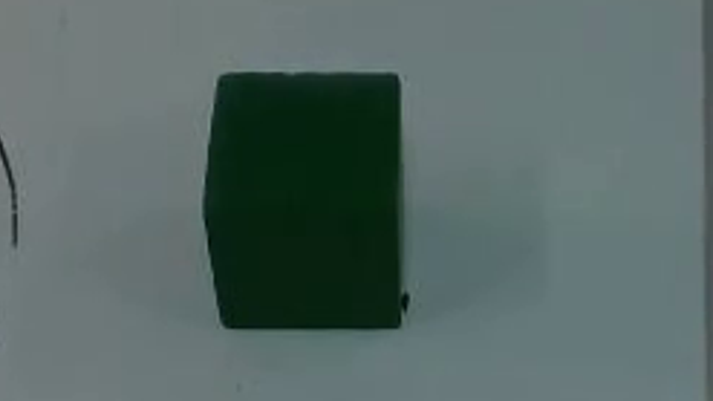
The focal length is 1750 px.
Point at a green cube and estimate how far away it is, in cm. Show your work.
Position in the image: (301, 200)
Edges: (303, 76), (303, 327)
Apparent size = 327 - 76 = 251 px
True size ≈ 6.6 cm
Distance = focal length · true size / apparent size = 1750 · 6.6 / 251 = 46.0 cm
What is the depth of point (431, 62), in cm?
53.4
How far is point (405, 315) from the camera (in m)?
0.472
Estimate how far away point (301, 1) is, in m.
0.554
